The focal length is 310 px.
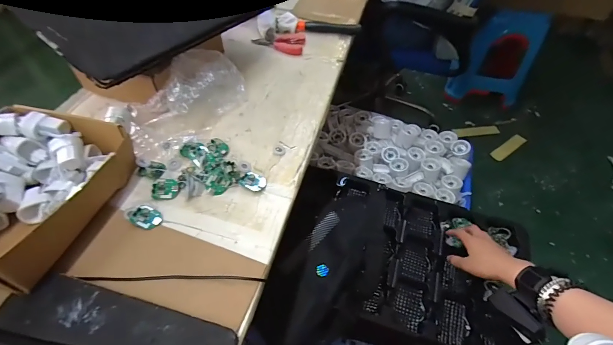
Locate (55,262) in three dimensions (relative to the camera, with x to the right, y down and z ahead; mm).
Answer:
(-284, 102, 352)

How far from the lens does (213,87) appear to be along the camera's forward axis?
53.2 centimetres

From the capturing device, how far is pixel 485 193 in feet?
4.420

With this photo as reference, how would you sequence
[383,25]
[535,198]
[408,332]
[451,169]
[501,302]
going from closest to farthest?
[501,302] < [408,332] < [451,169] < [383,25] < [535,198]

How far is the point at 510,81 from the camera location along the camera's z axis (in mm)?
1607

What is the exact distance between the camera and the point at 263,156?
0.480 meters

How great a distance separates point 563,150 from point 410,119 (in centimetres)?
74.5

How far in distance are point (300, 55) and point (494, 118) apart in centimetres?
133.4

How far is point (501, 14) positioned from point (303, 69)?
1257 mm

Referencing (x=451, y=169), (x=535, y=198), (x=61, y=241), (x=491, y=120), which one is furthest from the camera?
(x=491, y=120)

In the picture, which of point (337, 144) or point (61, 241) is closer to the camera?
point (61, 241)

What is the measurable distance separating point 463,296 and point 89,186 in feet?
2.017

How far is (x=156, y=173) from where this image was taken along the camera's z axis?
0.449 metres

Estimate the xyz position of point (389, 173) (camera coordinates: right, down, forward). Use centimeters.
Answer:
(25.5, 0.2, 95.6)

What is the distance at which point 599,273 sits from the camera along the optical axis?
112.7 centimetres

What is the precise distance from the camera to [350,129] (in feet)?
3.544

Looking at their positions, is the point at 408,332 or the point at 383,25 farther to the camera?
the point at 383,25

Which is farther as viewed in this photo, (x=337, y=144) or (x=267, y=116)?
(x=337, y=144)

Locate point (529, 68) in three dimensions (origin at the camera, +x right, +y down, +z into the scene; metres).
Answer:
(1.121, -0.521, 1.558)

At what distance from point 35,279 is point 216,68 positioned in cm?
38.2

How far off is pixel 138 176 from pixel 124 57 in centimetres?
17.0

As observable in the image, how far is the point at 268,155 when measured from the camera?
18.98 inches

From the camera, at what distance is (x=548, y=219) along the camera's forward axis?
49.62 inches
